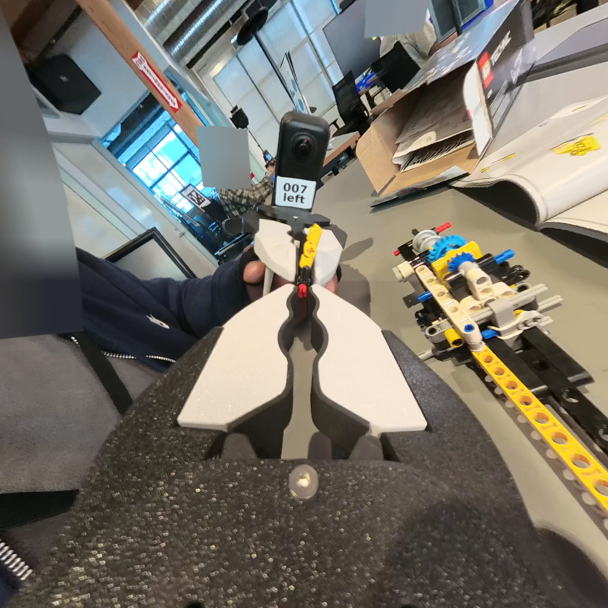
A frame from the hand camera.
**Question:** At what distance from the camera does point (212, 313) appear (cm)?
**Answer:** 33.0 cm

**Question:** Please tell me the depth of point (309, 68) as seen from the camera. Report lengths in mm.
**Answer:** 4892 mm

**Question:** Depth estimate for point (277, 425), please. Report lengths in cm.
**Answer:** 7.3 cm

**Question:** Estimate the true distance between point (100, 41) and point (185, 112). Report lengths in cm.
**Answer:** 179.0 cm

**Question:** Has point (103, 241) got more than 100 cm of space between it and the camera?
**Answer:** yes

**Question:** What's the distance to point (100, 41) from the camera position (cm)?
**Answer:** 291.7 cm

